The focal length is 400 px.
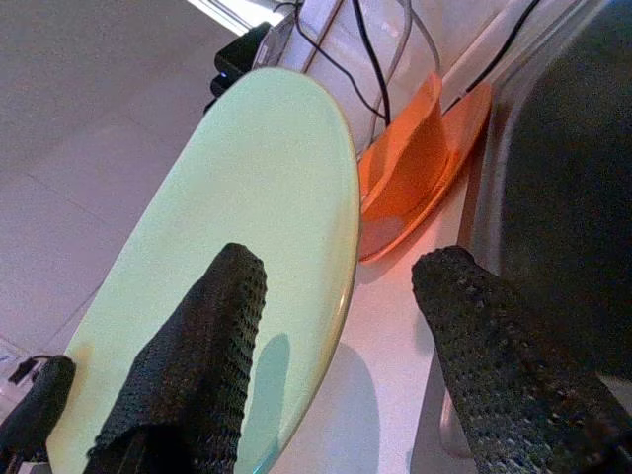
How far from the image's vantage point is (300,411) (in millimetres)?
103

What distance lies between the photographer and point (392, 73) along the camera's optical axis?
19.97 inches

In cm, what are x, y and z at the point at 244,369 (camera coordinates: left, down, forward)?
(1.4, 2.7, 7.8)

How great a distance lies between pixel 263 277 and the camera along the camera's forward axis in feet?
0.324

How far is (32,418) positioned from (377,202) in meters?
0.297

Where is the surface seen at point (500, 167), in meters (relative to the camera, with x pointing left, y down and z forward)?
(-0.147, -0.052, 0.314)

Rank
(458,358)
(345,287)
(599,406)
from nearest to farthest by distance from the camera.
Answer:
(599,406), (458,358), (345,287)

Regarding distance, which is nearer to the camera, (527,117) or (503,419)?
(503,419)

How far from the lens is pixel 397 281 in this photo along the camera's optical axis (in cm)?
34.2

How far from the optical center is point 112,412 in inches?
2.42

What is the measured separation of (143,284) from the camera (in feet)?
0.790

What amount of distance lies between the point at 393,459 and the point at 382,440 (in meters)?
0.019

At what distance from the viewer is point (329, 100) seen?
0.510 ft

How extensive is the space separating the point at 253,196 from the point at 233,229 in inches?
0.76

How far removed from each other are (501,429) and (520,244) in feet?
0.727

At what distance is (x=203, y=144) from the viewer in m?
0.256

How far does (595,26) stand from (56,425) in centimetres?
48.1

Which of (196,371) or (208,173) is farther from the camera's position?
(208,173)

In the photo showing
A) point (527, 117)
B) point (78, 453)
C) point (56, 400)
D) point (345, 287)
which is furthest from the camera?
point (527, 117)

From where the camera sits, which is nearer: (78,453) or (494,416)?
(494,416)

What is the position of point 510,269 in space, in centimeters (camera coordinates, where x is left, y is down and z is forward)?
(-12.0, 2.3, 24.4)

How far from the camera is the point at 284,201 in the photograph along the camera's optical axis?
0.546ft

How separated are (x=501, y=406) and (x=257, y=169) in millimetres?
155
